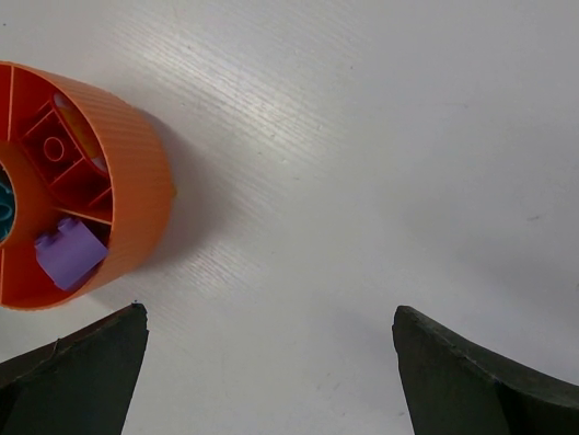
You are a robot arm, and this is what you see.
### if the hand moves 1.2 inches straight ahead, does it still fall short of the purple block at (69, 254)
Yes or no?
Yes.

